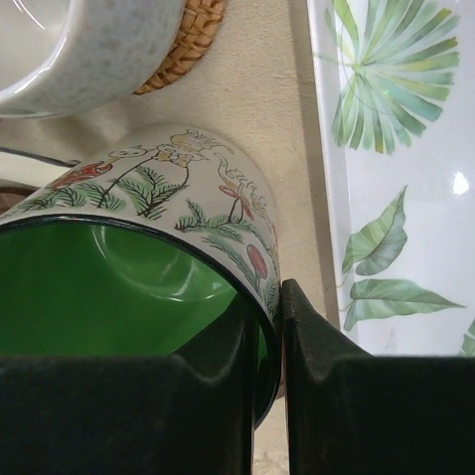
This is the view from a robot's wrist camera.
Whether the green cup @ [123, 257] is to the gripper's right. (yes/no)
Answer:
no
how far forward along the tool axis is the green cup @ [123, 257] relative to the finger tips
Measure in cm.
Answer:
2.9
